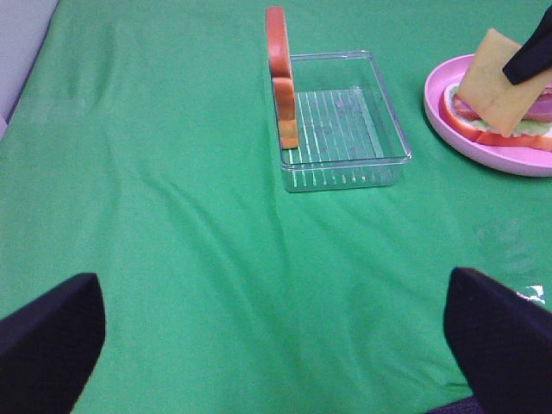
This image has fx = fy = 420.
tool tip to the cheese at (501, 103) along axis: 35.6 centimetres.
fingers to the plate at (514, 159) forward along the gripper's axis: 32.1 centimetres.
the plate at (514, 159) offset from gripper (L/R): Right by 25.3 centimetres.
